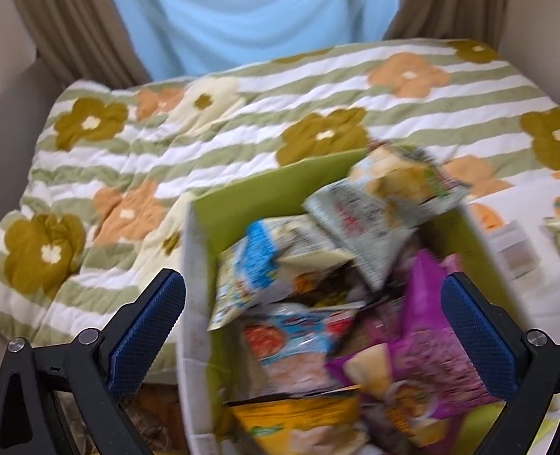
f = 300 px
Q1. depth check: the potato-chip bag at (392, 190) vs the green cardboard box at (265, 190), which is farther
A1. the green cardboard box

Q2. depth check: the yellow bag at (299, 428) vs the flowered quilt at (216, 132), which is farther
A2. the flowered quilt

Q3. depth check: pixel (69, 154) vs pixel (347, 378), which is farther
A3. pixel (69, 154)

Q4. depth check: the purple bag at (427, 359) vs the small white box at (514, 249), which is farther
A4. the small white box

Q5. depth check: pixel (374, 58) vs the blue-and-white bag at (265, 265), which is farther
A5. pixel (374, 58)

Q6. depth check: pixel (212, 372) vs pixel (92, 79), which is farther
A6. pixel (92, 79)

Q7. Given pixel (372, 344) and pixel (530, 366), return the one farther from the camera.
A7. pixel (372, 344)

